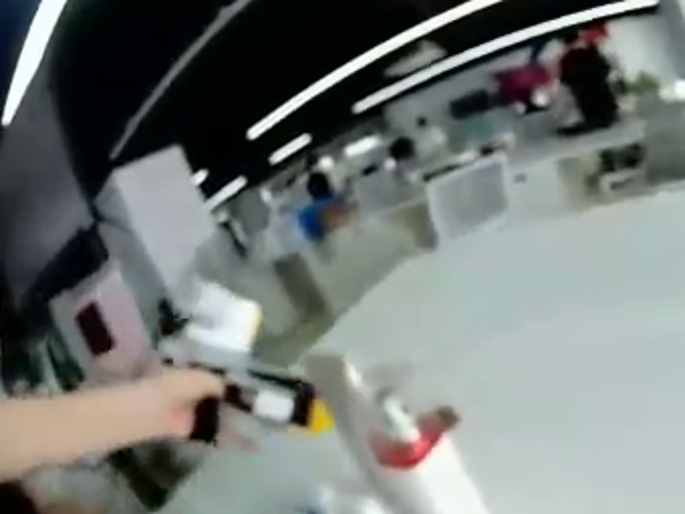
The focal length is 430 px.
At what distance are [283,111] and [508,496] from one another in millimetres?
5186

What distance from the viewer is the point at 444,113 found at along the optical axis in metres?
4.679

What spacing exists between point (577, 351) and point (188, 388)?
417 mm

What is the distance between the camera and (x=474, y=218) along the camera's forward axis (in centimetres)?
190.0

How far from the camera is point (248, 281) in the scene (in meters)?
3.834

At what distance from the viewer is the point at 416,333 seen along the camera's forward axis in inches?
28.11

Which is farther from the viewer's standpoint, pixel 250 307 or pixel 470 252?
pixel 470 252

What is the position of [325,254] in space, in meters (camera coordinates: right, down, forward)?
(-0.121, -0.016, 3.038)

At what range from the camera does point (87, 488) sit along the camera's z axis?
4.222ft

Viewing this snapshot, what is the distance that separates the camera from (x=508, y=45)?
4064 millimetres

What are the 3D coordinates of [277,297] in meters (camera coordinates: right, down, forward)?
(-0.589, 0.346, 3.800)

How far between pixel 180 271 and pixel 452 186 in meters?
3.350

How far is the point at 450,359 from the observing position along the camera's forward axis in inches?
22.19

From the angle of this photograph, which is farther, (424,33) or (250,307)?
(424,33)

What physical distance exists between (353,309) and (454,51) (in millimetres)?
4317

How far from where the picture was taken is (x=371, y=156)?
5077 millimetres

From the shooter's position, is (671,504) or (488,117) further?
(488,117)

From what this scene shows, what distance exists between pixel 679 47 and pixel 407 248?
2.376 m

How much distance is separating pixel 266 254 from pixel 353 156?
210.9 cm

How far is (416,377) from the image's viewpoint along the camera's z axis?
1.850ft

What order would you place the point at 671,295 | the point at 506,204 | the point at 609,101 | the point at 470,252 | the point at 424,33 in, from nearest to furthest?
the point at 671,295 < the point at 470,252 < the point at 506,204 < the point at 609,101 < the point at 424,33

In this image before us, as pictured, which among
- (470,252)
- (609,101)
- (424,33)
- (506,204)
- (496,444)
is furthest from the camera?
(424,33)

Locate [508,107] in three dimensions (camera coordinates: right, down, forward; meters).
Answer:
(1.733, -1.721, 4.291)
